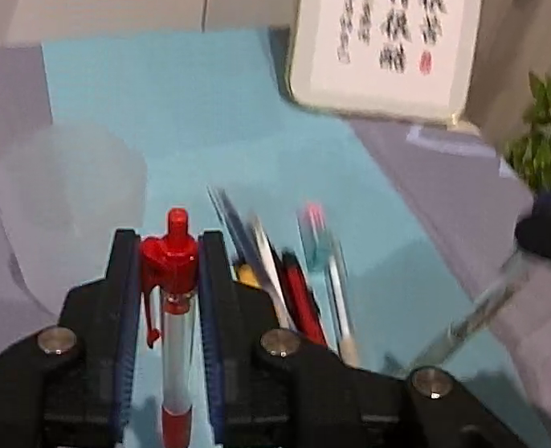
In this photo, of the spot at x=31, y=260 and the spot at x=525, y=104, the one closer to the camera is the spot at x=31, y=260.
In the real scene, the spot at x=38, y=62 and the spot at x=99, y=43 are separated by 6.9 cm, point to point.
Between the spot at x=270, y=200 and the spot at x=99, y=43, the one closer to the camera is the spot at x=270, y=200.
